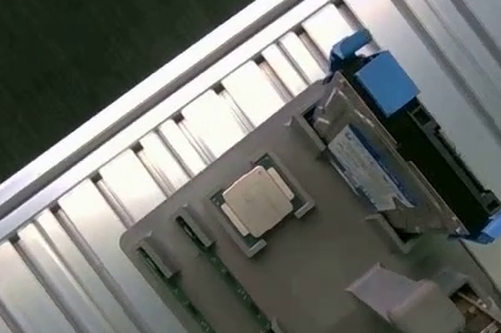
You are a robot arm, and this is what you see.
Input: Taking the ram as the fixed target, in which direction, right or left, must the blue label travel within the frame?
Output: left
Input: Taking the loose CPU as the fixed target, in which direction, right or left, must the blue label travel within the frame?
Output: left
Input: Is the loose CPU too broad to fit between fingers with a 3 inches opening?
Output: No
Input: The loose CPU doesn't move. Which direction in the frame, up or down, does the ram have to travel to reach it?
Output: up
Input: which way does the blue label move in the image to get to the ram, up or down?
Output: down
